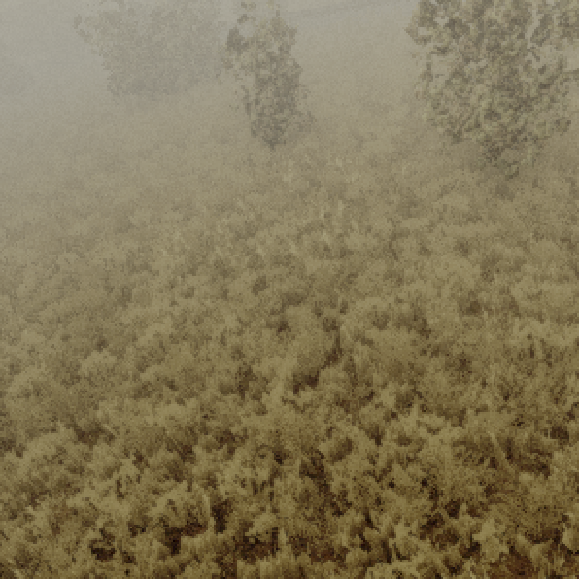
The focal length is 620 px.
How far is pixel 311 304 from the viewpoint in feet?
30.0

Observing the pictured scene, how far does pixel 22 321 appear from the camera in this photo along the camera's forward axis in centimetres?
1115

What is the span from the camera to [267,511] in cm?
587

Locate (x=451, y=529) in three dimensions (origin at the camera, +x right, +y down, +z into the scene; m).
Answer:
(1.46, 2.18, 5.49)

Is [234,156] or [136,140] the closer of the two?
[234,156]

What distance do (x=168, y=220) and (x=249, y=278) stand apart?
478cm

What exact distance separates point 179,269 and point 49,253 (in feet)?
13.9

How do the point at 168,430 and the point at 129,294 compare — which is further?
the point at 129,294

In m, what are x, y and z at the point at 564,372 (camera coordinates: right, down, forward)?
(2.79, 0.86, 6.34)

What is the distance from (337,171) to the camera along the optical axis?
13810mm

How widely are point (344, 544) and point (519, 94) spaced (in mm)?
8081

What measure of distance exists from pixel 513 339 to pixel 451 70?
548cm

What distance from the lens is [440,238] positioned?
32.8ft

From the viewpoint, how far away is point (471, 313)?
845 cm

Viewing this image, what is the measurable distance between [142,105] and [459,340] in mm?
23761

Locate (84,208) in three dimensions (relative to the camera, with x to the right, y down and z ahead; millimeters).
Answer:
(-5314, -2037, 16187)

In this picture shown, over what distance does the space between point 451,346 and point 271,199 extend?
6.78 meters

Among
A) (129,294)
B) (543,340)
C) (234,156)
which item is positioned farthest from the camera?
(234,156)

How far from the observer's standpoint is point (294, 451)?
6619mm

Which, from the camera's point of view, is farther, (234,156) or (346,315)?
(234,156)

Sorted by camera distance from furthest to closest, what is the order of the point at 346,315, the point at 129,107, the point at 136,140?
1. the point at 129,107
2. the point at 136,140
3. the point at 346,315

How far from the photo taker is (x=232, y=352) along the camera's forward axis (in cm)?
888
